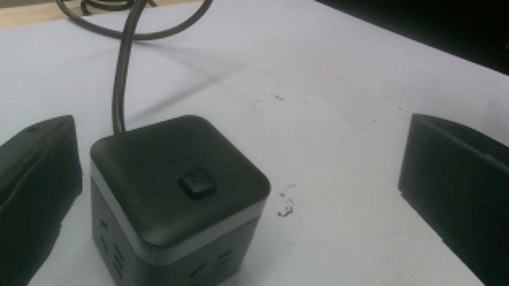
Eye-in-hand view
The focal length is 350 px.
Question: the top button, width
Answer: 0.5 inches.

